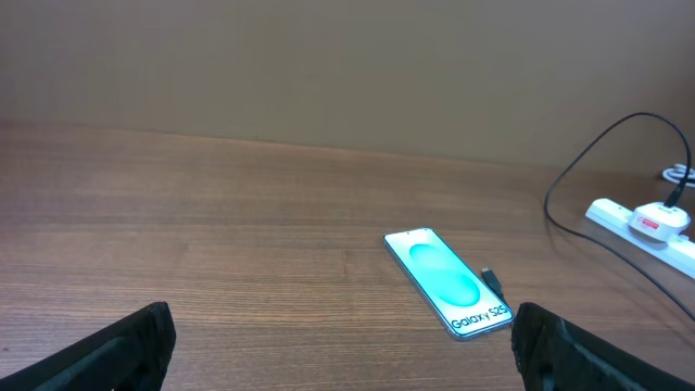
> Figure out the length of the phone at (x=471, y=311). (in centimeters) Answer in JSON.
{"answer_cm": 14.4}
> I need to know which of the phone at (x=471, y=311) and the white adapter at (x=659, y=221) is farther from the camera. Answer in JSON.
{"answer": "white adapter"}
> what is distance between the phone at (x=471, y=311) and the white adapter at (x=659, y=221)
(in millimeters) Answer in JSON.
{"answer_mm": 321}
